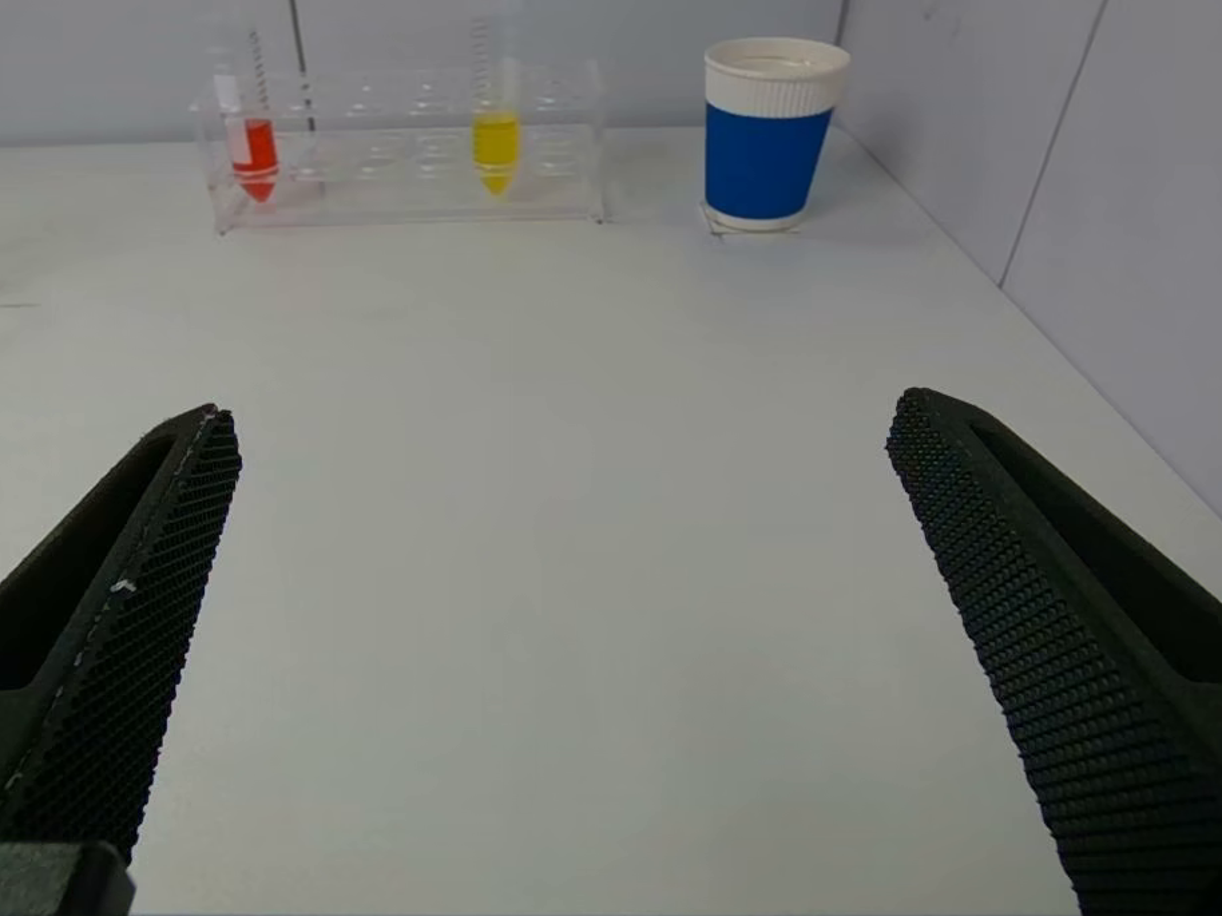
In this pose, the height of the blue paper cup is 3.5 inches.
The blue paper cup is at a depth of 17.7 inches.
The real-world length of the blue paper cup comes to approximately 4.2 inches.
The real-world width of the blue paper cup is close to 2.5 inches.
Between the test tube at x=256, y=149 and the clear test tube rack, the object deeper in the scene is the clear test tube rack.
